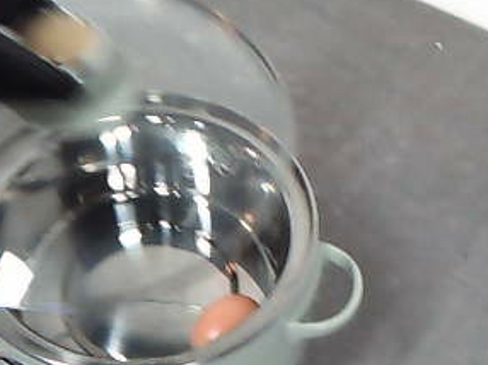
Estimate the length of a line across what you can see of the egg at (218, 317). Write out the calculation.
Physical size ≈ 5.1 cm
Edges: (189, 337), (249, 297)
Size in the image = √((249 − 189)² + (337 − 297)²) = 72 px
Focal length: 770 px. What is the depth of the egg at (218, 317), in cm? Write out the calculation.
Depth = focal length × physical size ÷ size in the image = 770 × 5.1 ÷ 72 = 54.5 cm
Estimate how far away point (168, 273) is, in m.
0.620
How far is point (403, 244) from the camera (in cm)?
67.1
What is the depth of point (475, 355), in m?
0.612
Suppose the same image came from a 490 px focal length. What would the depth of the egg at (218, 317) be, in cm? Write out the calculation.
Depth = focal length × physical size ÷ size in the image = 490 × 5.1 ÷ 72 = 34.7 cm
